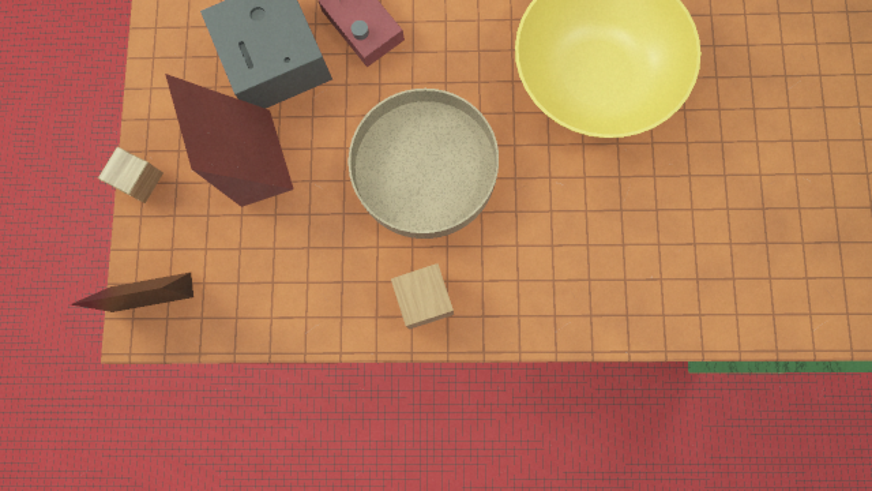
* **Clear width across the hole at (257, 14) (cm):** 1.5
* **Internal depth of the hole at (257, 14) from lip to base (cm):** 0.4
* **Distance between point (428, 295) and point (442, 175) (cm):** 13.0
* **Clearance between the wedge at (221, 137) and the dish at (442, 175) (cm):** 6.1
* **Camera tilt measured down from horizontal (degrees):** 79
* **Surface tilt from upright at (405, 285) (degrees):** 90
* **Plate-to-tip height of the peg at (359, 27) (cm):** 0.9
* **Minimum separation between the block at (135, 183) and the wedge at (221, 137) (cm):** 6.5
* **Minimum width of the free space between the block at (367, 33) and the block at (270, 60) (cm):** 1.9
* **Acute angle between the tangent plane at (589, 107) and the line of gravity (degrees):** 83
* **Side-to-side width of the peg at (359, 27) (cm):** 1.7
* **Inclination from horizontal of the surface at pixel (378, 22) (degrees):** 0
